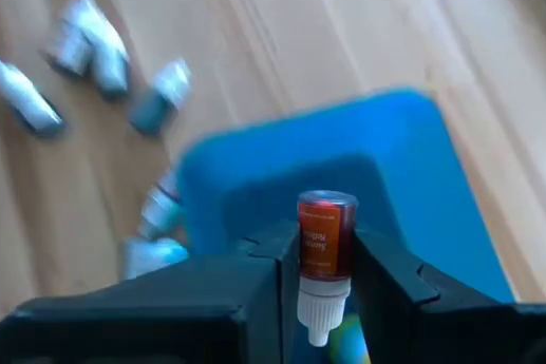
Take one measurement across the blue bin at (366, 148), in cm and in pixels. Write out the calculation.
True span ≈ 13.3 cm
Opposite edges: (186, 154), (473, 198)
Span in pixels = √((473 - 186)² + (198 - 154)²) = 290 px
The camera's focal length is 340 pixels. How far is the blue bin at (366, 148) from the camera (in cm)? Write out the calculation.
Depth = focal length × true span / span in pixels = 340 × 13.3 / 290 = 15.6 cm
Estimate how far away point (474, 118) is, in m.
0.242
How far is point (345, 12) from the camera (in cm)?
24.8
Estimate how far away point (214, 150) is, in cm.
14.8
